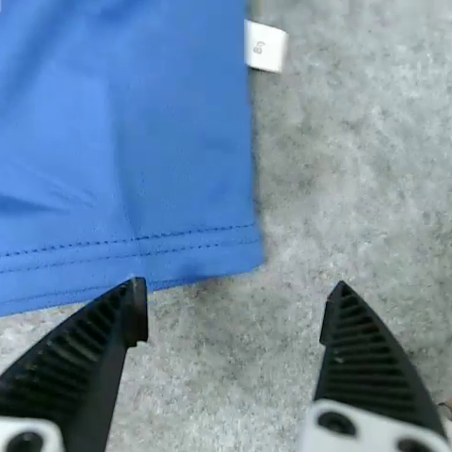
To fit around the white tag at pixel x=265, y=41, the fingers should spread 15 millimeters.
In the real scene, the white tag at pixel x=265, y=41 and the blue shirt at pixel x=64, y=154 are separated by 83 millimeters, point to point.
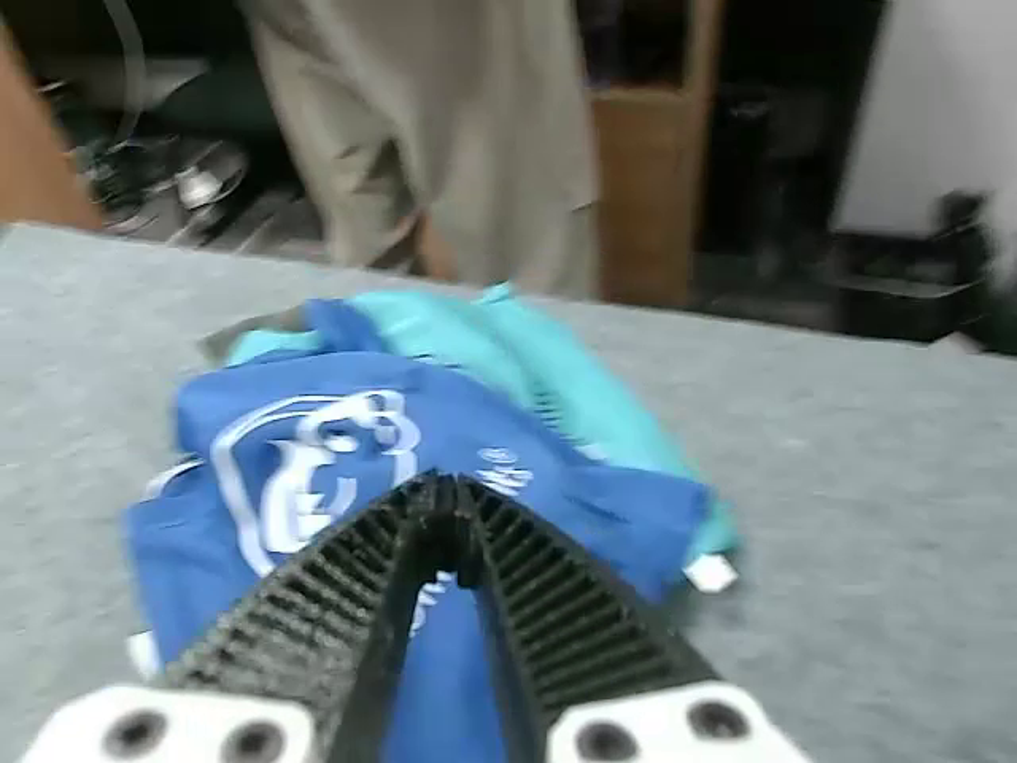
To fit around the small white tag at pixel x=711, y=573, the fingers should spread 20 millimeters.
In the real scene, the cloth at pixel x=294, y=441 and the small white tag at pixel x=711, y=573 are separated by 222 millimeters, point to point.
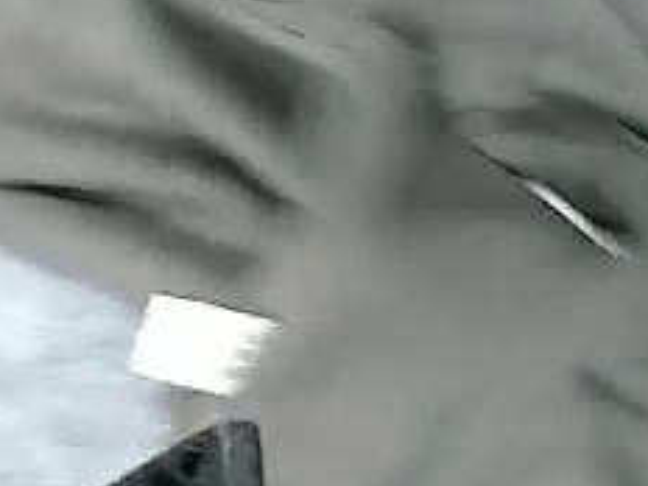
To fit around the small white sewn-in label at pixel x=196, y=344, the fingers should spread 23 millimeters.
